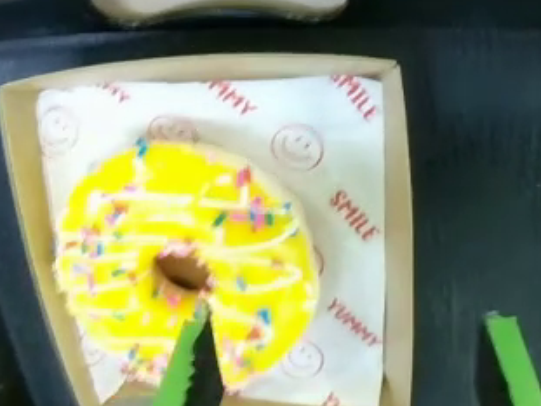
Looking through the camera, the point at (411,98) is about 20.1cm away.
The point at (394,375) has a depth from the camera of 24.8cm.
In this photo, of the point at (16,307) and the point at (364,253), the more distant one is the point at (16,307).
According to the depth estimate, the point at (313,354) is 24.8cm from the camera.
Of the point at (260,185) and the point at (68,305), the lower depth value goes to the point at (260,185).
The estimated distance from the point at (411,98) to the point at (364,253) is 5.9cm.
